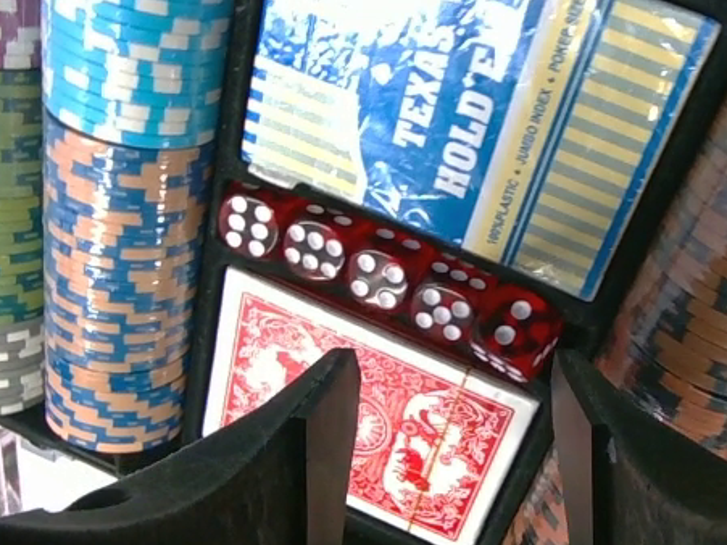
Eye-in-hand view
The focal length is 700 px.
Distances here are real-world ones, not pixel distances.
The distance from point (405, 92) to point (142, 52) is 5.5cm.
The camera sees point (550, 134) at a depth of 14.1cm.
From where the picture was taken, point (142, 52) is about 15.4cm away.
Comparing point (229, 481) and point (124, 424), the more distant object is point (124, 424).
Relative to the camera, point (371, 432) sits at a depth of 20.1cm.
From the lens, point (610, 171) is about 14.0cm away.
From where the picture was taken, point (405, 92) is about 15.0cm away.
